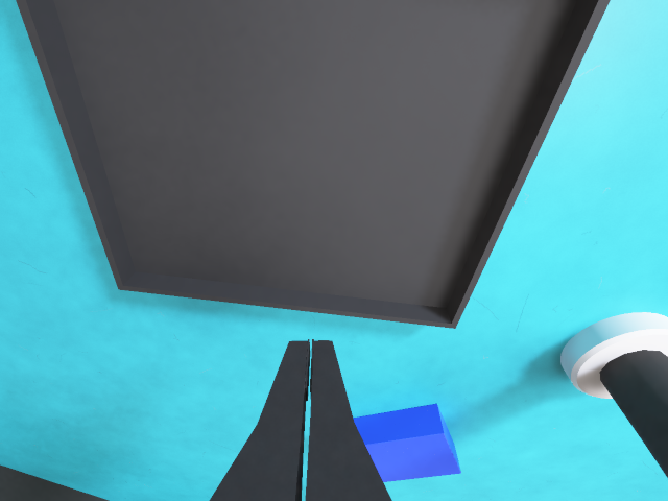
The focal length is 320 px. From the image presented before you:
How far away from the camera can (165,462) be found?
1.491ft

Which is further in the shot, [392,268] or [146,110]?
[392,268]

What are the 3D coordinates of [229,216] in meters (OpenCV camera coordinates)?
(-0.072, -0.023, 0.222)

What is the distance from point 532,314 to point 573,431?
0.666 ft

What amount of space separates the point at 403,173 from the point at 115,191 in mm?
189

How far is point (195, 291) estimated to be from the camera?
0.24 meters

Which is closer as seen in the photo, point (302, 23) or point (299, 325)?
point (302, 23)

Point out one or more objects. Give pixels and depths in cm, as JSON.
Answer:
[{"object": "tray", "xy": [307, 140], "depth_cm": 19.0}, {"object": "box", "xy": [409, 444], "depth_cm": 32.8}]

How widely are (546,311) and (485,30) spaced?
0.690 ft

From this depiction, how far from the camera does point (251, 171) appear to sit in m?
0.20

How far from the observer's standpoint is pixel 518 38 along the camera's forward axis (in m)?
0.16

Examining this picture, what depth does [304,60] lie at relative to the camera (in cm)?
16.7

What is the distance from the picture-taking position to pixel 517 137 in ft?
0.60

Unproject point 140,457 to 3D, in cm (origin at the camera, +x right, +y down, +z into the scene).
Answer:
(-26.9, 28.7, 44.9)

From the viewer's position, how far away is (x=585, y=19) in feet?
0.47

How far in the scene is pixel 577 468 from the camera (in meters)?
0.40

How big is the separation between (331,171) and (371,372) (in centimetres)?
20.7

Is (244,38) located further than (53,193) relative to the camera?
No
